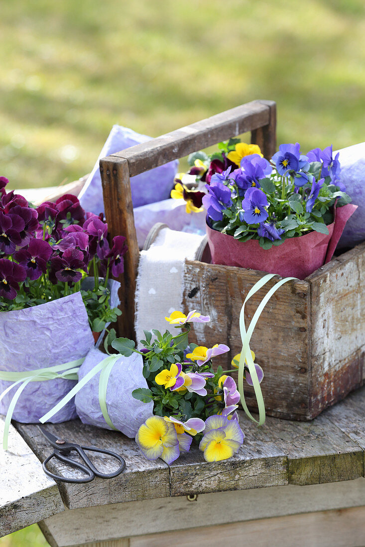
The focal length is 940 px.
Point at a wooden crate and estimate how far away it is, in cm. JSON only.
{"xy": [293, 315], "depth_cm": 105.6}
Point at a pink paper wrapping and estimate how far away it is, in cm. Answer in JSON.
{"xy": [284, 253], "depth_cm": 105.7}
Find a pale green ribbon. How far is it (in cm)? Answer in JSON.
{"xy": [247, 346], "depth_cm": 103.0}
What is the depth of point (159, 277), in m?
1.133
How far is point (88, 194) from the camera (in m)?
1.267
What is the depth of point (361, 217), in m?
1.117
